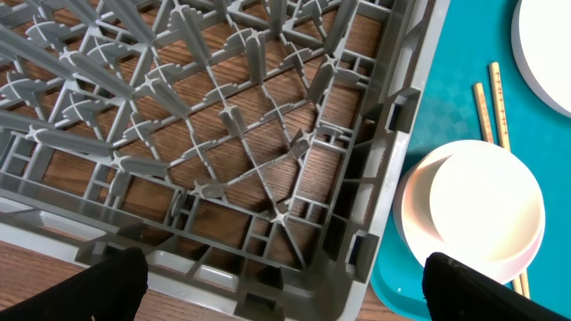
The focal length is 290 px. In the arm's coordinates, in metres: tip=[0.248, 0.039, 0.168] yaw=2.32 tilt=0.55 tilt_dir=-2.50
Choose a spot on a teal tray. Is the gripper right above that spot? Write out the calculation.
Teal tray: at (475, 45)
Spot straight below the gripper: (271, 216)
Offset right in the picture ≈ 0.203 m
Offset up in the picture ≈ 0.172 m
Picture right, in the arm's axes = (cos(yaw), sin(yaw)) = (cos(2.32), sin(2.32)) = (-0.681, 0.732)
Picture up, in the arm's axes = (-sin(yaw), cos(yaw)) = (-0.732, -0.681)
Move = offset right × picture right + offset up × picture up = 0.203 × (-0.681, 0.732) + 0.172 × (-0.732, -0.681) = (-0.264, 0.031) m
New position = tip + move = (0.248, 0.039) + (-0.264, 0.031) = (-0.016, 0.070) m
Length of the move = √((-0.264)² + 0.031²) = 0.266 m
Lined up (within 0.02 m)? 0.266 ≥ 0.02, so no
